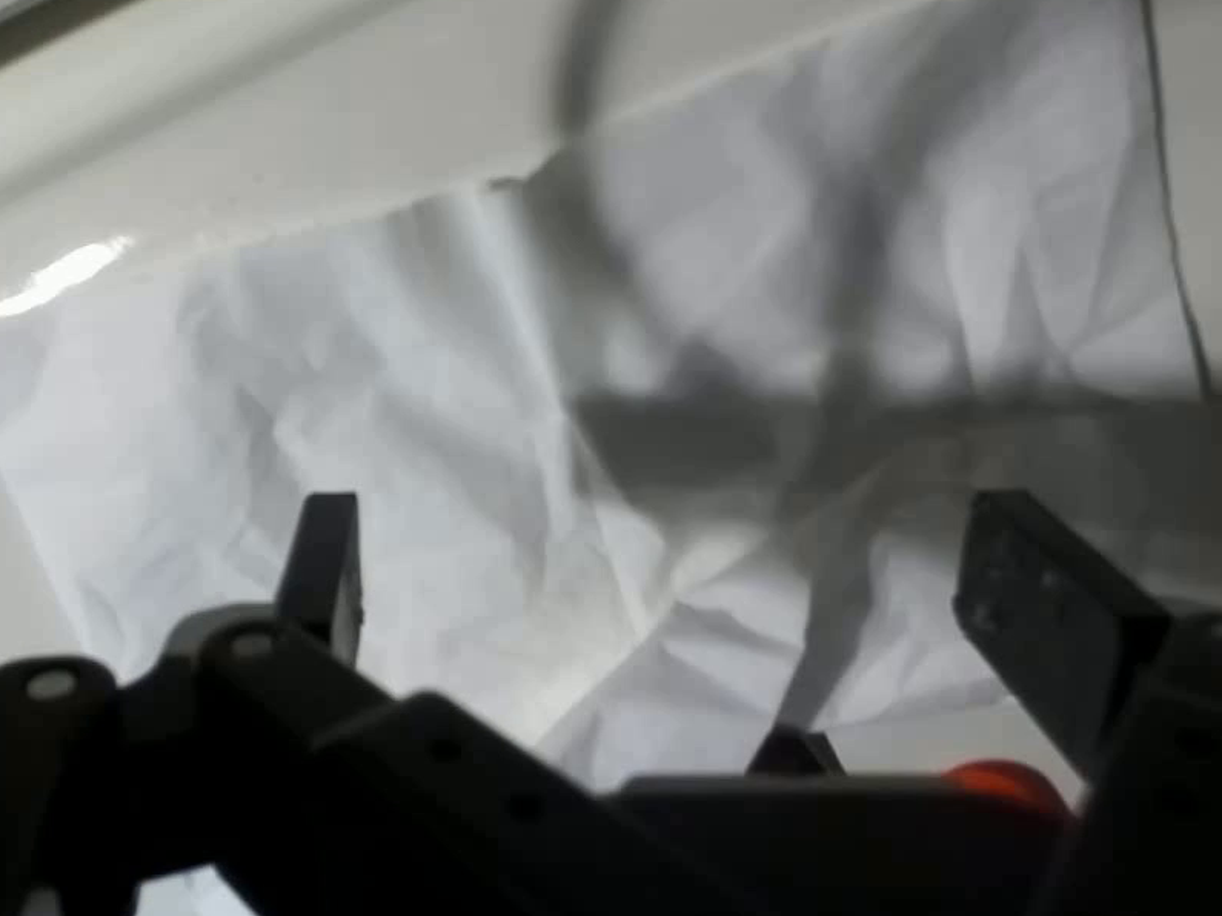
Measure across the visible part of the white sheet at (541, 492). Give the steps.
Real size ≈ 21.5 cm
Opposite edges: (87, 645), (1176, 281)
Size in pixels = √((1176 − 87)² + (645 − 281)²) = 1148 px
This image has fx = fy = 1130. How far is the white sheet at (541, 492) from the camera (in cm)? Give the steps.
Distance = focal length × real size ÷ size in pixels = 1130 × 21.5 ÷ 1148 = 21.2 cm
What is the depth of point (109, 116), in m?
0.20
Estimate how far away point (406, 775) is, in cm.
8.7
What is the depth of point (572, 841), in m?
0.08
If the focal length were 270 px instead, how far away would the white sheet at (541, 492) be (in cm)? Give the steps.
Distance = focal length × real size ÷ size in pixels = 270 × 21.5 ÷ 1148 = 5.1 cm
